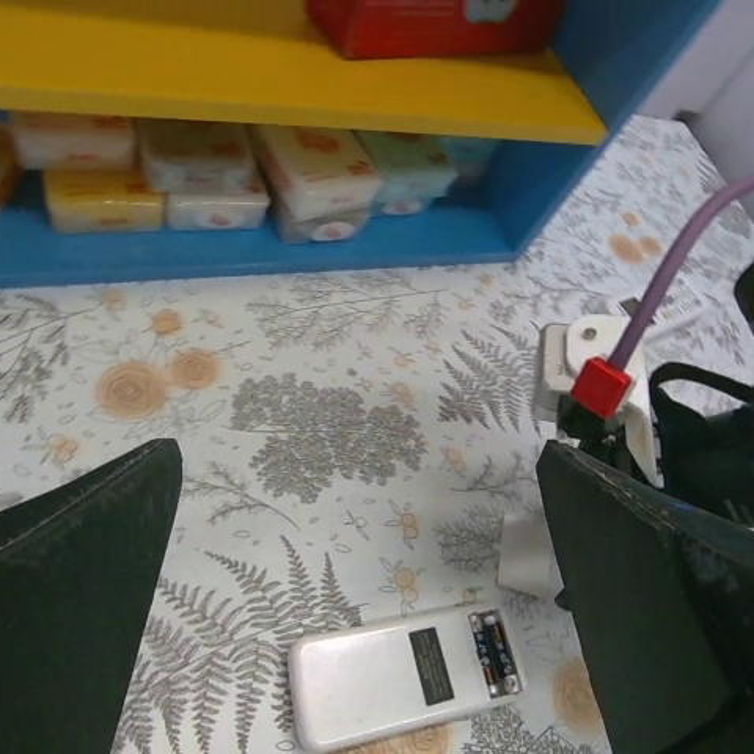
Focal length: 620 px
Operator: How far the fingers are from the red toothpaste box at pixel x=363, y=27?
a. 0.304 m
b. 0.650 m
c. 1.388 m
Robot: a
